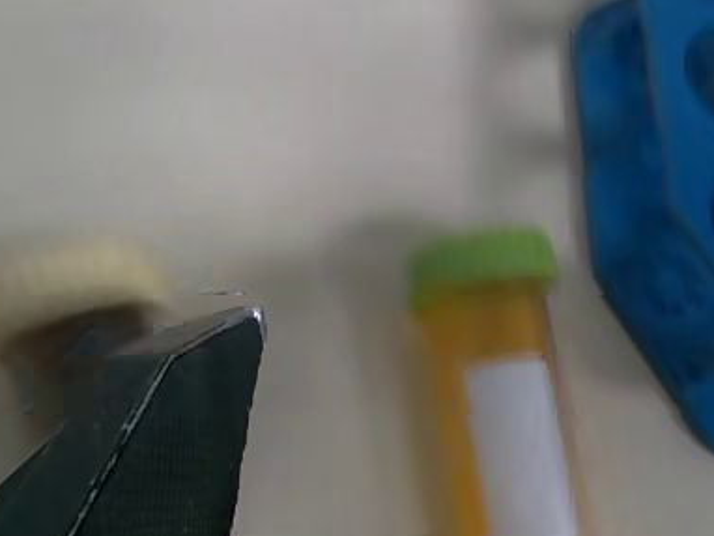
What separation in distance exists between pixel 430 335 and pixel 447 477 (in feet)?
0.112

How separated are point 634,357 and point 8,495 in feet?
0.501

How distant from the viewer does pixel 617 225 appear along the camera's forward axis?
184 millimetres

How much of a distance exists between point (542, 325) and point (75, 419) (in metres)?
0.108

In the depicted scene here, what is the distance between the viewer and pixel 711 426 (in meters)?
0.170

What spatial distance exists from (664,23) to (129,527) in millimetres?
152

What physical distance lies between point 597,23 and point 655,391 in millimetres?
104

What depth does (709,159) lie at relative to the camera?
5.97 inches

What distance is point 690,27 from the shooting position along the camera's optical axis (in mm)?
161

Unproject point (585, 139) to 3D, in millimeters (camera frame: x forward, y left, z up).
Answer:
(191, -61, 35)

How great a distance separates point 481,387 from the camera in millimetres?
147

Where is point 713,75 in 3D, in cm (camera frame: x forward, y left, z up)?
(16.6, -8.5, 4.6)

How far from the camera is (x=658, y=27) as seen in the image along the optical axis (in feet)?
0.527

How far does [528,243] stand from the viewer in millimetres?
155

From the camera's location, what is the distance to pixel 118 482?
6.6cm

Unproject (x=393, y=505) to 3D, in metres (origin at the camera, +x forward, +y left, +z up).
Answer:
(0.161, -0.008, -0.052)

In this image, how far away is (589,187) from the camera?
187 mm
